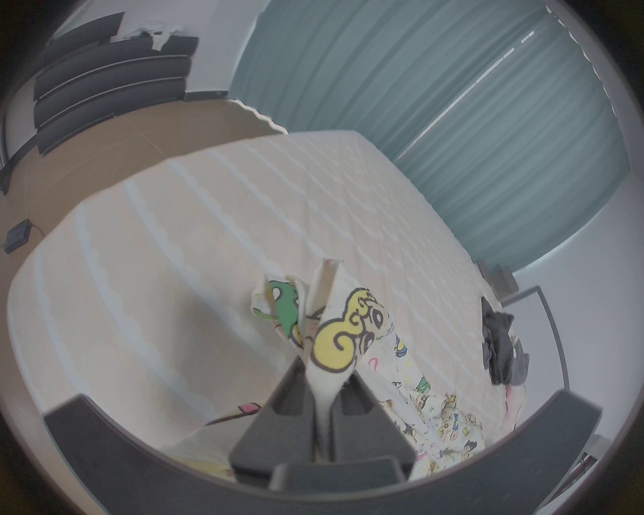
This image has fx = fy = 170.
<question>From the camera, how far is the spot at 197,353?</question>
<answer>about 0.121 meters</answer>
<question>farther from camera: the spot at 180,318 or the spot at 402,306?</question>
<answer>the spot at 402,306</answer>
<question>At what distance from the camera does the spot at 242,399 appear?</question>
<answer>about 0.121 meters</answer>
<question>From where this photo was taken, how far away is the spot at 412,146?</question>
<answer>about 1.054 meters</answer>
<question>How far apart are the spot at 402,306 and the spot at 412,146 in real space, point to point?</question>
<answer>about 1.287 meters</answer>
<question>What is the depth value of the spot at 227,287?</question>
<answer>about 0.167 meters</answer>
